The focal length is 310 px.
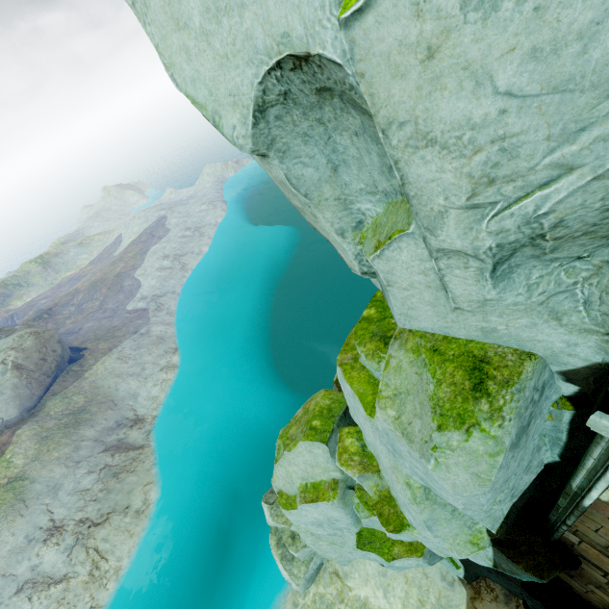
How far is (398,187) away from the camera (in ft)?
9.02

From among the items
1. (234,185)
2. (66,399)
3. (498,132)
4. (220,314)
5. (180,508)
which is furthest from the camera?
(234,185)

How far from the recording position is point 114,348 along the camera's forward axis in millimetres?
30070

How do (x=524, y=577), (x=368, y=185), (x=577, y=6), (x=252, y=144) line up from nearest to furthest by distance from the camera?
(x=577, y=6)
(x=252, y=144)
(x=368, y=185)
(x=524, y=577)

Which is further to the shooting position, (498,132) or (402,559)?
(402,559)

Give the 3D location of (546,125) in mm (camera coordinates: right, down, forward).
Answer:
(1101, -812, 1397)

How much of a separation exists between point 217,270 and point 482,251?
138 ft

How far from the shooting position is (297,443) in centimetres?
995

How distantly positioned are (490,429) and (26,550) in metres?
26.8

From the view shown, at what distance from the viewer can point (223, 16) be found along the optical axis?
6.77 feet

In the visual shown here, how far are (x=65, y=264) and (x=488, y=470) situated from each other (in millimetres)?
69444

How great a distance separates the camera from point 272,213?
64.5 meters

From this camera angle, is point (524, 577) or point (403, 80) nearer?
point (403, 80)

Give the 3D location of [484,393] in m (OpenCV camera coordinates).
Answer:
(1.89, 0.94, 3.23)

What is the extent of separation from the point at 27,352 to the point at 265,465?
835 inches

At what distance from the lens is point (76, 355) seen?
28.6m

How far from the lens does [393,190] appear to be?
2.89 m

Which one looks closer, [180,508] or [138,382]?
[180,508]

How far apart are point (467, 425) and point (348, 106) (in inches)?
127

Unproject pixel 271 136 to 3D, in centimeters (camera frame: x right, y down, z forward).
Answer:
(-28, -144, 264)

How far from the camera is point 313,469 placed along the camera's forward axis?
9976mm

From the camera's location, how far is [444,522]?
5.54 meters

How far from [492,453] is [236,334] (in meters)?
29.8
